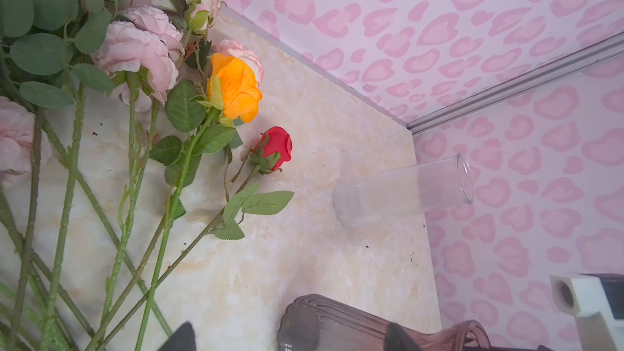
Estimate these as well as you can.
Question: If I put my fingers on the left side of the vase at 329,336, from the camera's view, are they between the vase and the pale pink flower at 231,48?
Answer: Yes

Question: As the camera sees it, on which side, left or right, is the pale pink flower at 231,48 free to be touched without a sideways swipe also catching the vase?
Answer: Left

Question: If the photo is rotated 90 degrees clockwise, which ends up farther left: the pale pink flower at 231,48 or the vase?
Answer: The vase

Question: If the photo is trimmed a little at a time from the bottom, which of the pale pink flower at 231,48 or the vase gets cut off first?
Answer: The vase

